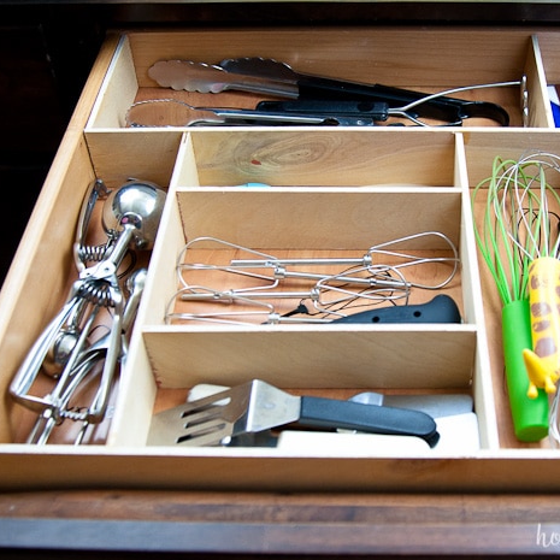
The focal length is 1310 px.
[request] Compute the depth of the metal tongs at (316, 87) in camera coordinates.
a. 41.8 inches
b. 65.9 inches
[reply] a.
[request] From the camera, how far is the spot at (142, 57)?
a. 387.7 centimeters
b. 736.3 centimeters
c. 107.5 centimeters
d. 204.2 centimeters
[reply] c.
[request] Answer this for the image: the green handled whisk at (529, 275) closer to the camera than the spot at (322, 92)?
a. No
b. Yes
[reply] b.
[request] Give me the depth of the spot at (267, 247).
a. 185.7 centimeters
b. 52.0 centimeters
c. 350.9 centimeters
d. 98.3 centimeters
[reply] d.
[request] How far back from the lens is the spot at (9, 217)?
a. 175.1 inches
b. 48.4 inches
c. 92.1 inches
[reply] b.
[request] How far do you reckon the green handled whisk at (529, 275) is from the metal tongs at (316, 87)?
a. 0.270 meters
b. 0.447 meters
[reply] a.
